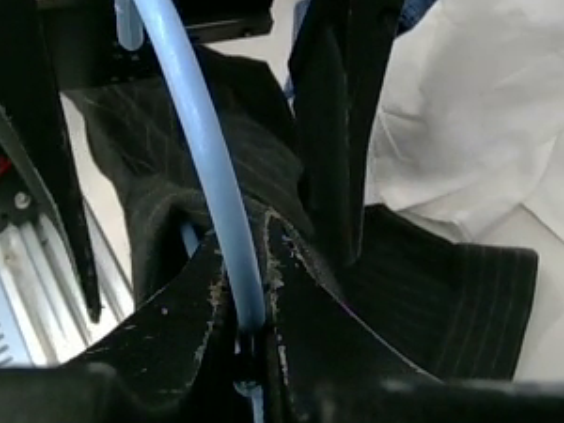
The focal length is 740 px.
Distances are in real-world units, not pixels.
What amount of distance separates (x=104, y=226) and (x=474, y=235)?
30.1 cm

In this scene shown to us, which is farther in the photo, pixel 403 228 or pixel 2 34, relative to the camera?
pixel 403 228

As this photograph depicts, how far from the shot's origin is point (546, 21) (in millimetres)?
428

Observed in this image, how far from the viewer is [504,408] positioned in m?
0.035

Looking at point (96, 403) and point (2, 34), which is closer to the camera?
point (96, 403)

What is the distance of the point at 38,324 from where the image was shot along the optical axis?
58.8 cm

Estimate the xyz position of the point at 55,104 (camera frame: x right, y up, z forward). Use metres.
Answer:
(-0.058, 0.027, 0.184)

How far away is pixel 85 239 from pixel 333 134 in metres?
0.079

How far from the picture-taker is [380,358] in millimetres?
83

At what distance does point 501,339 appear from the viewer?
0.518 meters

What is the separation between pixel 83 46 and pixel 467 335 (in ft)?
1.297

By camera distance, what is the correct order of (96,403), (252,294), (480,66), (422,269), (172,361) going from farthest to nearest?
(422,269)
(480,66)
(252,294)
(172,361)
(96,403)

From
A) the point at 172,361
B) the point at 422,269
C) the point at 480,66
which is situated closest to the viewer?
the point at 172,361

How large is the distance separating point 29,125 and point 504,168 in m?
0.451

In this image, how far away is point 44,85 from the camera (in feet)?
0.590

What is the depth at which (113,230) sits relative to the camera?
0.621 meters

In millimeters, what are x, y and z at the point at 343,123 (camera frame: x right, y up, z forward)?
(18, 26, 217)

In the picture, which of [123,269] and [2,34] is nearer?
[2,34]

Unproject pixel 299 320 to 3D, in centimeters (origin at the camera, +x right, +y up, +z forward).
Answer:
(0.2, -1.3, 9.4)

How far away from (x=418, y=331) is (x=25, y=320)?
1.000ft

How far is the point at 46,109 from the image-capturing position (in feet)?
0.602

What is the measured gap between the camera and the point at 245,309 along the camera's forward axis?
104 millimetres
